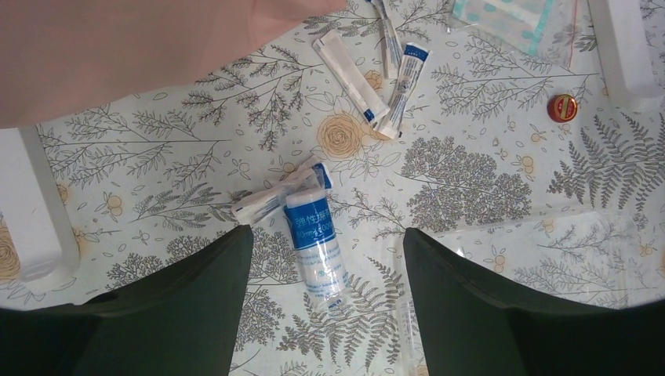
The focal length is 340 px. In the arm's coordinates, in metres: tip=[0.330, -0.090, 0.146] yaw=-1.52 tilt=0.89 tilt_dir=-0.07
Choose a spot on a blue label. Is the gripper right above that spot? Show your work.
Blue label: pixel (310, 221)
Spot straight below the gripper: (311, 218)
Error right in the picture ≈ 0.000 m
Error up in the picture ≈ -0.003 m
Picture right, in the arm's axes = (cos(yaw), sin(yaw)) = (cos(-1.52), sin(-1.52)) = (0.051, -0.999)
Picture up, in the arm's axes = (-sin(yaw), cos(yaw)) = (0.999, 0.051)
Move = error right × picture right + error up × picture up = 0.000 × (0.051, -0.999) + (-0.003) × (0.999, 0.051) = (-0.003, 0.000) m
Target = tip + move = (0.330, -0.090) + (-0.003, 0.000) = (0.327, -0.090) m
Length of the move = √((-0.003)² + 0.000²) = 0.003 m
Lined up (within 0.02 m)? 0.003 < 0.02, so yes
